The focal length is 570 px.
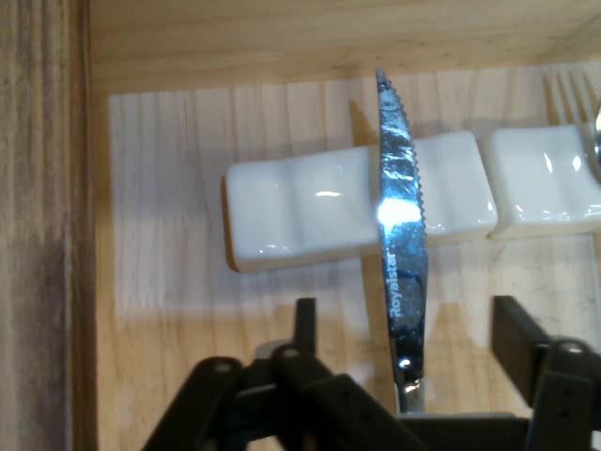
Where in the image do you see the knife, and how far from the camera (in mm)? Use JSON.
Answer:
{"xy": [399, 207], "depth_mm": 218}

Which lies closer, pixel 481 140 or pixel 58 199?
pixel 58 199

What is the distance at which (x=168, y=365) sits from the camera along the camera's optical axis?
23.1 cm

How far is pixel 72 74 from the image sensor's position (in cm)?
14.1

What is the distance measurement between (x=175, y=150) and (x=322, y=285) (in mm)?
87

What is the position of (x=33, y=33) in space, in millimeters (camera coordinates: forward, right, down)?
(141, -66, -47)

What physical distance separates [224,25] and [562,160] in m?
0.142

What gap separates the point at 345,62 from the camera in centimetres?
24.1

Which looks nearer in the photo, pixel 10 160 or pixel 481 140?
pixel 10 160

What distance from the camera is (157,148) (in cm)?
25.0

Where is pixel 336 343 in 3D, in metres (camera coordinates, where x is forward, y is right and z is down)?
(0.233, 0.015, 0.049)

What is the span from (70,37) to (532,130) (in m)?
0.179

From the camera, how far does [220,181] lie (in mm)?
247

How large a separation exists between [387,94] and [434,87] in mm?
38

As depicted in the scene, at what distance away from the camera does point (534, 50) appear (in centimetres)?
24.5

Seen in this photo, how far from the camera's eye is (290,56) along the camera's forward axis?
0.233 meters

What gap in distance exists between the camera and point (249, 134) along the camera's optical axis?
0.825ft

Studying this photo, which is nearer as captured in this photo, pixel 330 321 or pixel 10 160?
pixel 10 160
